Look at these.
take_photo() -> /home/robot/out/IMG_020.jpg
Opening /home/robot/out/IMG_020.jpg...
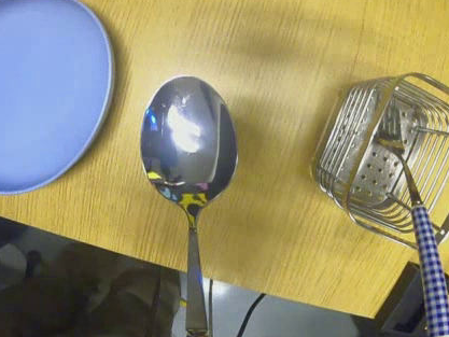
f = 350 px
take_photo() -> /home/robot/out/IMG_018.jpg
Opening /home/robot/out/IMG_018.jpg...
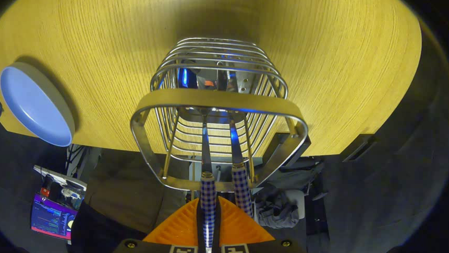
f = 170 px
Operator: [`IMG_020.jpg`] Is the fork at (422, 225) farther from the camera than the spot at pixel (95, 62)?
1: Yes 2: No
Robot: 2
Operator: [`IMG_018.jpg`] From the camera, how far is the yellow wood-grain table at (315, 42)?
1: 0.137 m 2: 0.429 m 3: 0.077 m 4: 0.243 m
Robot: 1
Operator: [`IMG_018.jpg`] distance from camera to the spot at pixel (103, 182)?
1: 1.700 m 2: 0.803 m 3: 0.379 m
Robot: 3
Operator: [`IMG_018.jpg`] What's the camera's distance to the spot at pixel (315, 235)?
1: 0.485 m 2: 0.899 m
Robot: 2
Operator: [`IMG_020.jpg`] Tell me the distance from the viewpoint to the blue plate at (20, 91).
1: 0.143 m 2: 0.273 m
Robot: 2
